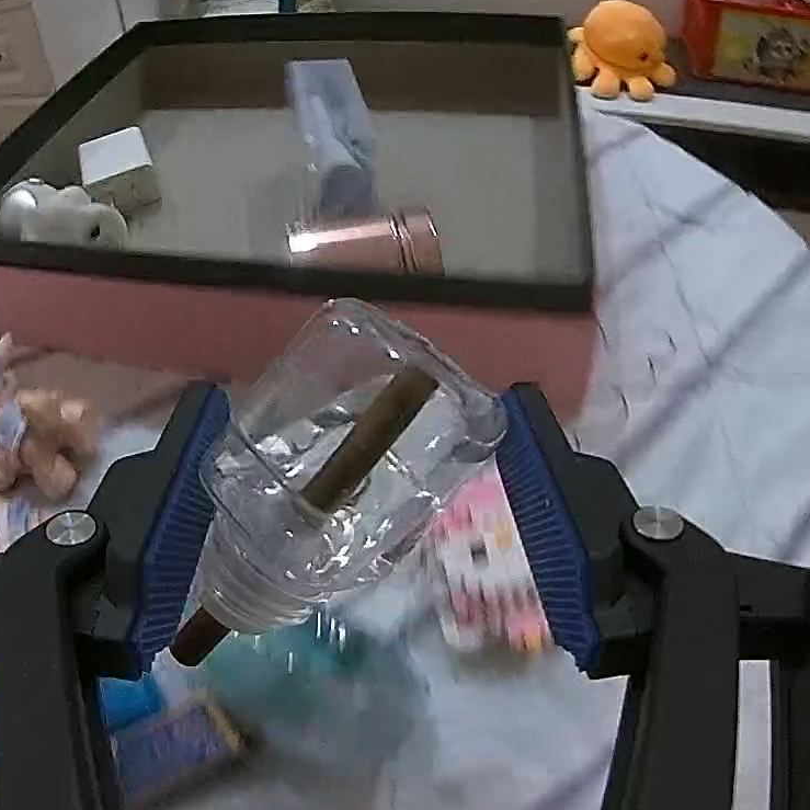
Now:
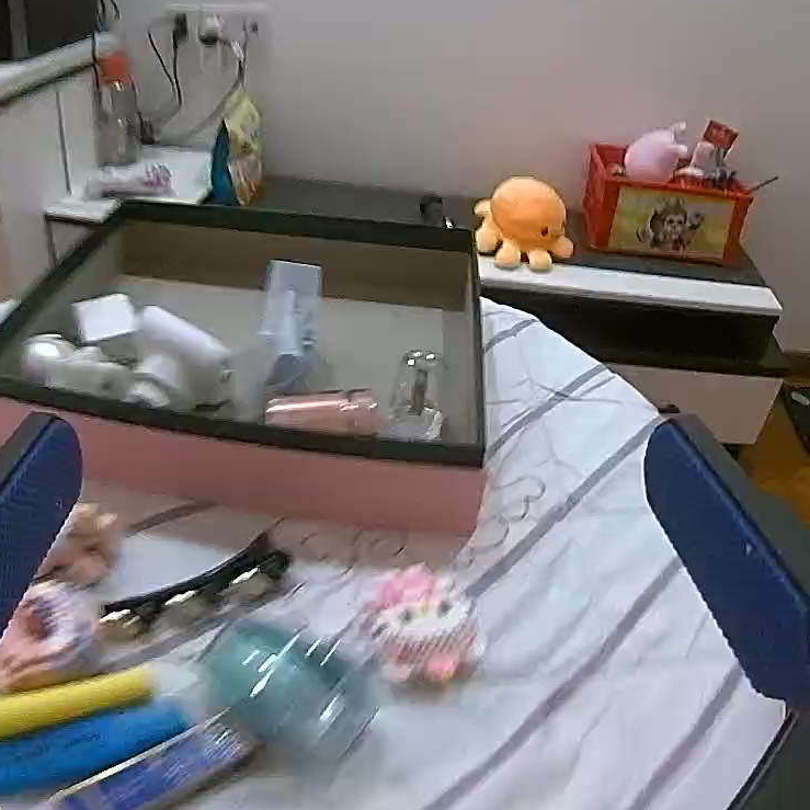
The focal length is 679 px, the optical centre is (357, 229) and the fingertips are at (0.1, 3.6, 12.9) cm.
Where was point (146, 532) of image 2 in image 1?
[136, 420]
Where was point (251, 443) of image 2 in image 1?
[275, 291]
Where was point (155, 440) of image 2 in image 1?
[154, 296]
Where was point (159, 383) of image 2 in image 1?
[171, 227]
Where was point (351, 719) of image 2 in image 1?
[388, 714]
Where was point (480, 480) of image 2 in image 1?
[589, 333]
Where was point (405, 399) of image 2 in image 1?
[487, 228]
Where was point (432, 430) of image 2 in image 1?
[524, 263]
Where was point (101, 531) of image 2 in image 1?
[70, 424]
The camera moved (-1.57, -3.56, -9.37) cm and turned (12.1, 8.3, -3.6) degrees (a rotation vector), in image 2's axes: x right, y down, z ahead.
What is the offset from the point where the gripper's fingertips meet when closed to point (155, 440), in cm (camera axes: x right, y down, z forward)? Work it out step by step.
Same point in image 1: (154, 296)
Lens distortion: significant, but it mostly cancels in the depth
Corrected for the turn = (154, 296) rotated by (-12.1, -8.3, 3.6) degrees = (20, 437)
Parallax in x = 20 - 155 = -135 px
Pixels from centre = 20 - 357 = -337 px
Depth = (focal length · move right - pixels from centre · move ahead) / parallax = (679 · (-1.57) - (-337) · (-9.37)) / (-135) = (-1066.03 - 3157.69) / (-135) = -4223.72 / (-135) = 31.3 cm
Right of the camera ≈ -10.0 cm
Down from the camera ≈ 10.4 cm
From the fingertips = (right, down, depth) - fingertips = (-10.0, 10.4, 31.3) - (0.1, 3.6, 12.9) = (-10.1, 6.8, 18.4) cm
Between the fingers? no
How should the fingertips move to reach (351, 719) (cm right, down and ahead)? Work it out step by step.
Same point in image 1: (388, 714)
Lens distortion: too large to triangulate
Depth by eye ≈ 19.6 cm
Right of the camera ≈ -0.2 cm
Down from the camera ≈ 17.5 cm
From the fingertips = (right, down, depth) - fingertips = (-0.2, 17.5, 19.6) - (0.1, 3.6, 12.9) = (-0.3, 13.9, 6.7) cm
Between the fingers? no
